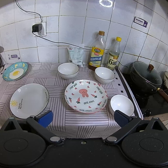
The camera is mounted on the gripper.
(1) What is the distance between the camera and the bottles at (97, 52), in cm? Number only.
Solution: 54.6
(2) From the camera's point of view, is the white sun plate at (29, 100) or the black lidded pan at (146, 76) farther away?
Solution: black lidded pan
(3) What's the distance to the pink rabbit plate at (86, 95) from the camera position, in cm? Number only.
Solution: 46.0
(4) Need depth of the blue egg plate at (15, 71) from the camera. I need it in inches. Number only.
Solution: 21.0
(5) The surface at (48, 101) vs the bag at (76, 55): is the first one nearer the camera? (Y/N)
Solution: Y
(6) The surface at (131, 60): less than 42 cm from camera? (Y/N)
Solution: N
